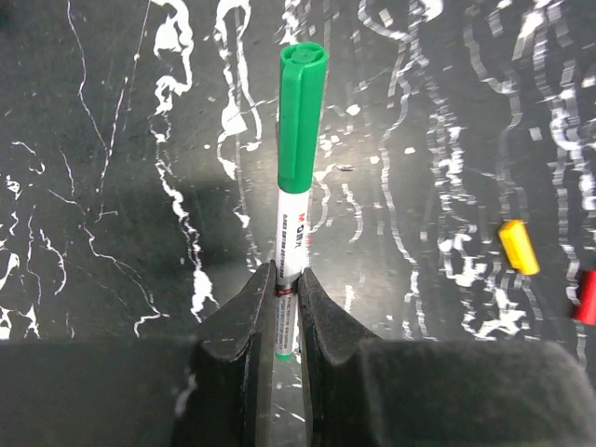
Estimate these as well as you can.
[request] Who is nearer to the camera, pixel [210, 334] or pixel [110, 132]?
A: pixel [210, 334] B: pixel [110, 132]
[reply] A
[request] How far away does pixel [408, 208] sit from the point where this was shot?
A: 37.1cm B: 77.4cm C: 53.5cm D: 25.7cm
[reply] D
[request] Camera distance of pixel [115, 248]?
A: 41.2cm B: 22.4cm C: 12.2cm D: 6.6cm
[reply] B
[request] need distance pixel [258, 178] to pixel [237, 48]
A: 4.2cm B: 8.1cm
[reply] B
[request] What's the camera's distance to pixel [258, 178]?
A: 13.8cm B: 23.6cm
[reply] B
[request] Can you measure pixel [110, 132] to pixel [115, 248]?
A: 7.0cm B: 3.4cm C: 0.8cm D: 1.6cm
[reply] A
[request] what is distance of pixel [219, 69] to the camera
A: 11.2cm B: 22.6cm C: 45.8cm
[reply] B
